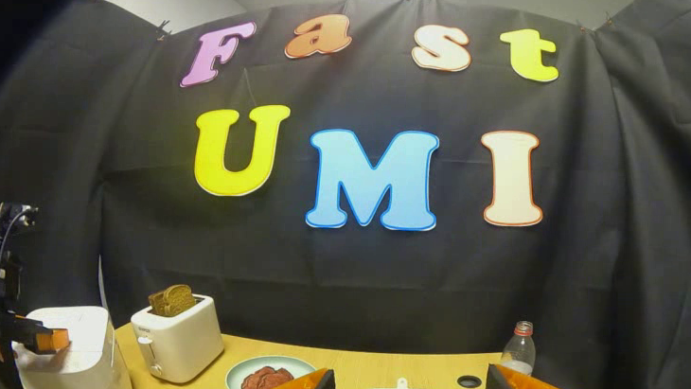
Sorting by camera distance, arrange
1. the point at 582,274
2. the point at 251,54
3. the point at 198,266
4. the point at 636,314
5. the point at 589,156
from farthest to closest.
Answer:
1. the point at 251,54
2. the point at 198,266
3. the point at 589,156
4. the point at 582,274
5. the point at 636,314

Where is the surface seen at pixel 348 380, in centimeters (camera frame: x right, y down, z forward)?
(-1.3, 44.9, 54.9)

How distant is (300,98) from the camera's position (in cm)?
89.7

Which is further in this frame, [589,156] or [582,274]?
[589,156]

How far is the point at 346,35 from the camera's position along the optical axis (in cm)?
92.2

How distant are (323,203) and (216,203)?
1.127 feet

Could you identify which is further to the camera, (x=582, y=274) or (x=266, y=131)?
(x=266, y=131)

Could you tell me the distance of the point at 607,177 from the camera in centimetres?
63.4

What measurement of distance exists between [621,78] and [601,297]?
2.790ft

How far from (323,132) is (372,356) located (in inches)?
27.42

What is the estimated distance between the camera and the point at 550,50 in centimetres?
79.6

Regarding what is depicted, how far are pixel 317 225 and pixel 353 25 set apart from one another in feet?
2.58

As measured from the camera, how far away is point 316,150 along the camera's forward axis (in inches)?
33.77

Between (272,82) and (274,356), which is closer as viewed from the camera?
(274,356)

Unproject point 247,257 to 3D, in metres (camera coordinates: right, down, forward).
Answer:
(-0.292, 0.196, 0.843)

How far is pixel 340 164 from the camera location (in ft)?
2.75

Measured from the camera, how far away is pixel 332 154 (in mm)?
845

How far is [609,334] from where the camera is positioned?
0.47 meters

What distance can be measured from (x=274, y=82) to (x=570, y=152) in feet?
3.11

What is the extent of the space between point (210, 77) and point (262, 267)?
31.17 inches

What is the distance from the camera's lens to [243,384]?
48.5 centimetres

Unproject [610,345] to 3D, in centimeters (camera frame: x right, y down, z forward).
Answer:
(65.3, 41.1, 45.4)

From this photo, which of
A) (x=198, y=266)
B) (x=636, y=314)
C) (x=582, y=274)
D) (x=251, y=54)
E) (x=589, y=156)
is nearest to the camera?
(x=636, y=314)
